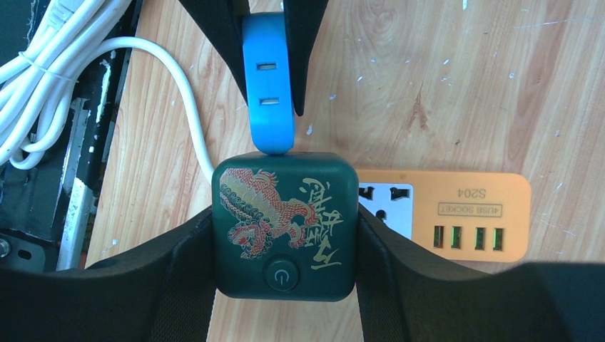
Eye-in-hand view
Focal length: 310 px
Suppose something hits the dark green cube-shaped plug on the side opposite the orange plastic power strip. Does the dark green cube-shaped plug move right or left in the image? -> right
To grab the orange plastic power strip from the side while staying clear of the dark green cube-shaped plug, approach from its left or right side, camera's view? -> right
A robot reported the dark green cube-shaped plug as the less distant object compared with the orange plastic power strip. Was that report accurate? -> yes
